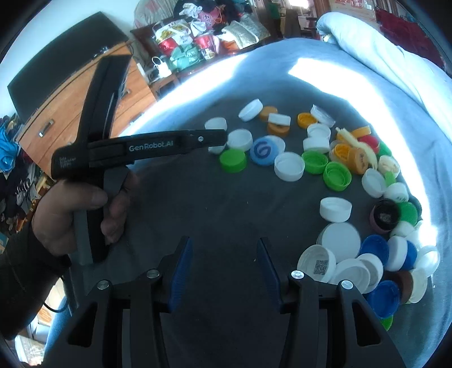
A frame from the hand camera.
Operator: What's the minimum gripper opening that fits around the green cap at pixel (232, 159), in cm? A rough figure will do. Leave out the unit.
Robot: 3
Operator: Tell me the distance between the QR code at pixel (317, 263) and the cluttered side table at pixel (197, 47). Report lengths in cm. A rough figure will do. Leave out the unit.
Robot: 144
